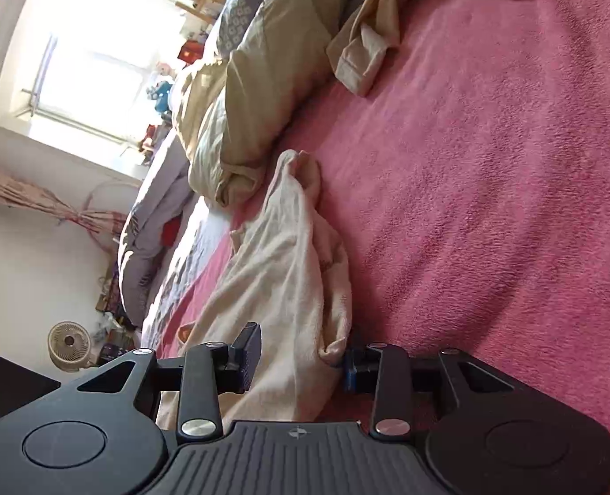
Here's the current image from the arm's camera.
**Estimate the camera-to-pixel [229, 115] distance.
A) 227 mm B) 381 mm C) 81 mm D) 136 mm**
B) 381 mm

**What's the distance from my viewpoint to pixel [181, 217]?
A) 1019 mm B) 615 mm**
A) 1019 mm

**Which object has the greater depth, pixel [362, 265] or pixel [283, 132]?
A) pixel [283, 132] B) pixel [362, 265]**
A) pixel [283, 132]

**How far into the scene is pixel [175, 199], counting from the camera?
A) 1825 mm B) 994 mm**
B) 994 mm

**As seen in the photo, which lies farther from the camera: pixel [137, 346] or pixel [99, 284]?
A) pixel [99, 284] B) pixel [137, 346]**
A) pixel [99, 284]

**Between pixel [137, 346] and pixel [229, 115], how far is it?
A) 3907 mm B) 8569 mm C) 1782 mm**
C) 1782 mm

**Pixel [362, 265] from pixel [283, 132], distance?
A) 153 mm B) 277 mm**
B) 277 mm

